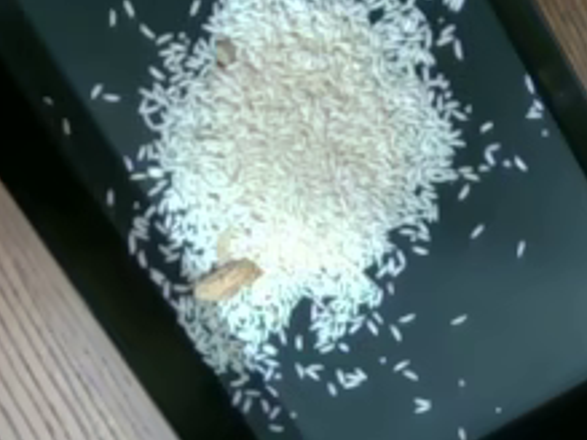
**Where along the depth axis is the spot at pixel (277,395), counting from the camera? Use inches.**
14.0

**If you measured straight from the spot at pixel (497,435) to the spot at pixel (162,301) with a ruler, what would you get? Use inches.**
5.7

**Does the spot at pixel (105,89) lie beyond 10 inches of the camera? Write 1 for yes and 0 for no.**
1

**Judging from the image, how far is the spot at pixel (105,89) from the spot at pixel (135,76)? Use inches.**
0.5

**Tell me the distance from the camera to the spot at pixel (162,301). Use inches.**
14.0

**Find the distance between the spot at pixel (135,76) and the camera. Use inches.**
13.6

